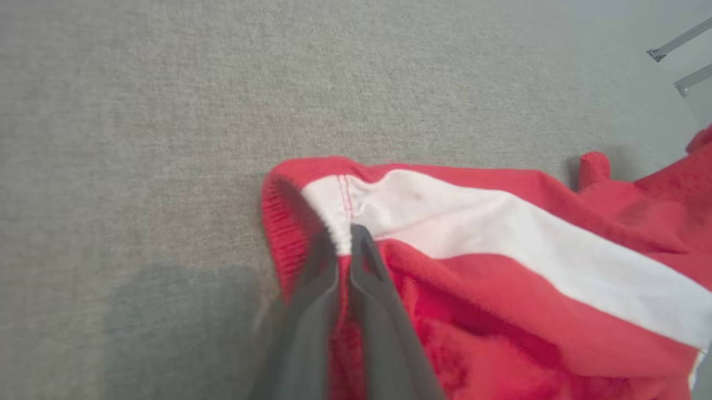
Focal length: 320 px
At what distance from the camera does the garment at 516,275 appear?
~11cm.
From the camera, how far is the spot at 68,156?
~9cm.
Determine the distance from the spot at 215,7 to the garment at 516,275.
~16cm.
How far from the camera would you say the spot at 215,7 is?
~13cm.
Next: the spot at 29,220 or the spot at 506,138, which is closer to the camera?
The spot at 29,220.
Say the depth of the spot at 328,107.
~13cm.
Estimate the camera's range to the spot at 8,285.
~7cm.
